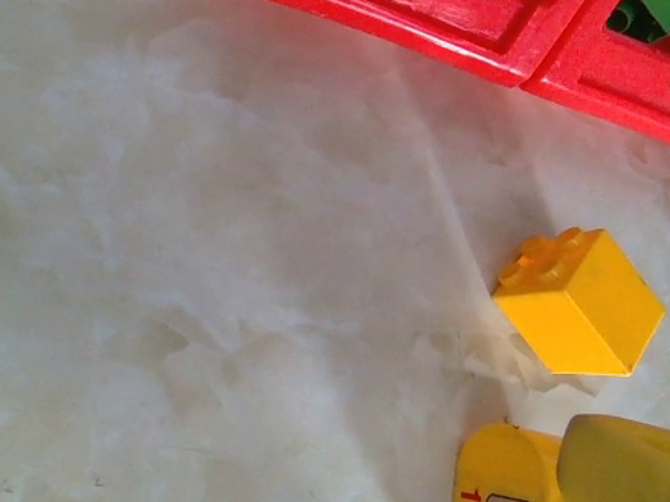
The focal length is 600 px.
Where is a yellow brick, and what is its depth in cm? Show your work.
Pixel: (579, 299)
Edge pixels: (529, 240), (633, 368)
Size in pixels = √((633 - 529)² + (368 - 240)²) = 165 px
Physical size ≈ 5.3 cm
Distance from the camera = focal length · physical size / size in pixels = 600 · 5.3 / 165 = 19.3 cm
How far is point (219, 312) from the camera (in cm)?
17.6
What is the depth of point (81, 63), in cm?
17.5
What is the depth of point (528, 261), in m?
0.21
